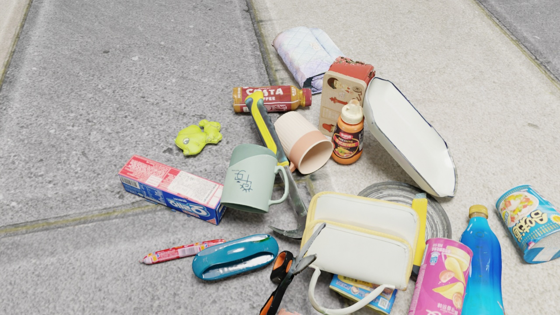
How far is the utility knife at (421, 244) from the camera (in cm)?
68.4
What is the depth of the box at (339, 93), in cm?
81.8
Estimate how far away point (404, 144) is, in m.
0.733
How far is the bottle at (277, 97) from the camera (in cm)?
90.2
